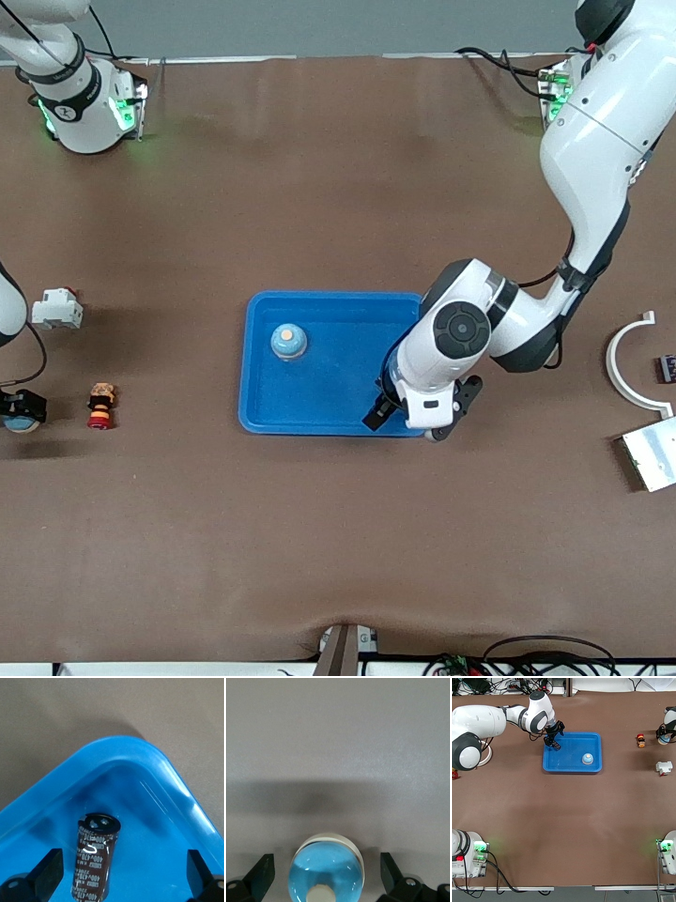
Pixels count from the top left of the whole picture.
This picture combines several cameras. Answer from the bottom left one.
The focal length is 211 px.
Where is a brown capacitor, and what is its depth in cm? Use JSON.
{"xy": [95, 857], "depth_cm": 14.1}
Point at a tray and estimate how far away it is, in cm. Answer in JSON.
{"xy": [142, 757], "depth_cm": 11.9}
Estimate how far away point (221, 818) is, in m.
0.175
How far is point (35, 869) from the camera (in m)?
0.121
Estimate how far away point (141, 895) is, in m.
0.190
